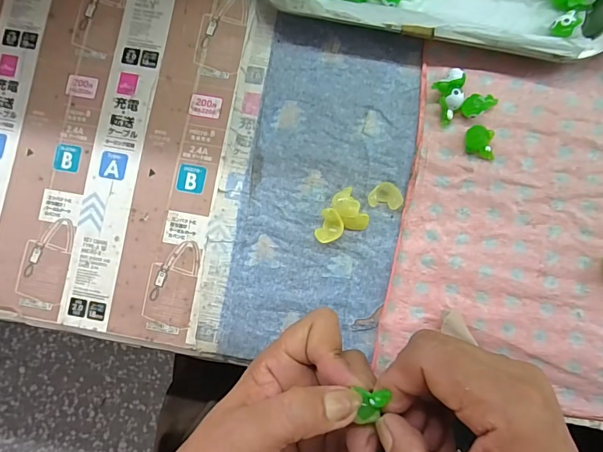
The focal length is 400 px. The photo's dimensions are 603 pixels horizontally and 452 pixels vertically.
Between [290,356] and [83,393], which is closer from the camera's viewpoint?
[290,356]

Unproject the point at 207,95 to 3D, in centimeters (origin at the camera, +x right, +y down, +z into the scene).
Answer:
(-7.0, -9.8, 31.0)

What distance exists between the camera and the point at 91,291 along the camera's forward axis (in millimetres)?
309

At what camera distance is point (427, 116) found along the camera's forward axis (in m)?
0.287

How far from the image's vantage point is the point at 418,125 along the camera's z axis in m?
0.288

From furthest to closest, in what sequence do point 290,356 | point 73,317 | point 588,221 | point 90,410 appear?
1. point 90,410
2. point 73,317
3. point 588,221
4. point 290,356

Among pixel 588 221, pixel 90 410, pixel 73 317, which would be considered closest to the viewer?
pixel 588 221

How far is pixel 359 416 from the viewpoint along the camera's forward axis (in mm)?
208

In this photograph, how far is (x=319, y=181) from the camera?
0.292 m

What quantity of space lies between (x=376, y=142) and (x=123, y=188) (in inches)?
7.47

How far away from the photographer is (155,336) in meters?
0.301

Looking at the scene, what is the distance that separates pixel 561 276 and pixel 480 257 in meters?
0.058

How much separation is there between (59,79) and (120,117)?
5.9 centimetres

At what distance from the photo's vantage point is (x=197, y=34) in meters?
0.315

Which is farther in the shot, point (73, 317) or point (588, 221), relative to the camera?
point (73, 317)

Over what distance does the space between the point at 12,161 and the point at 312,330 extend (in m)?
0.269

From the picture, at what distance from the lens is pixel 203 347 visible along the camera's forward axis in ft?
0.972

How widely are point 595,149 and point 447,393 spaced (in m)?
0.216

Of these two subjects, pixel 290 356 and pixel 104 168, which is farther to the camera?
pixel 104 168

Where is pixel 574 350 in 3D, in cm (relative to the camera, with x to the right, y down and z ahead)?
(18.9, 8.6, 26.7)

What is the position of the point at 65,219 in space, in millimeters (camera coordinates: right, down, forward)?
(-176, -5, 316)

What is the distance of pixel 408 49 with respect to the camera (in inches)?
11.54

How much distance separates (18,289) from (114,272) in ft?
0.240
